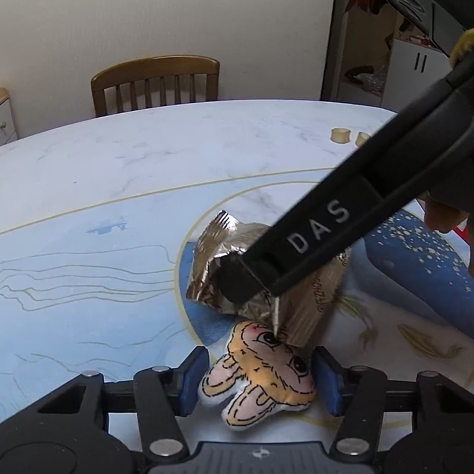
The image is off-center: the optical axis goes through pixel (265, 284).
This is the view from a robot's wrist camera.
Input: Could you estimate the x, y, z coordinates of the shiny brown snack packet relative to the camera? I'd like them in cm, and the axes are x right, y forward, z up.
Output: [1.5, 14.1, -1.7]
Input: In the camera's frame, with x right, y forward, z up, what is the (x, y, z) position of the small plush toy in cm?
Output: [0.0, 13.0, -3.8]
